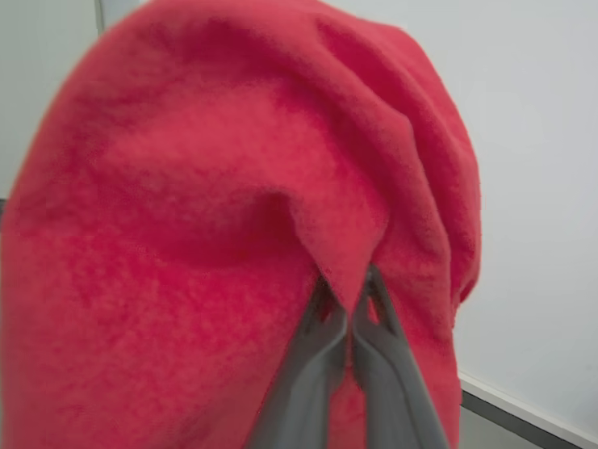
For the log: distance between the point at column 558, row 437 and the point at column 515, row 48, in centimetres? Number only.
60.7
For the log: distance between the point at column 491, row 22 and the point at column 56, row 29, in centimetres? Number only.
65.2
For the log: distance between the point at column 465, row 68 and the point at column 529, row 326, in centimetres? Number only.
40.3
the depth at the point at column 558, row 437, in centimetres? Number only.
57.7
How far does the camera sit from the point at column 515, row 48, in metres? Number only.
0.485
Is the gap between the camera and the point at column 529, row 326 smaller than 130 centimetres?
Yep.
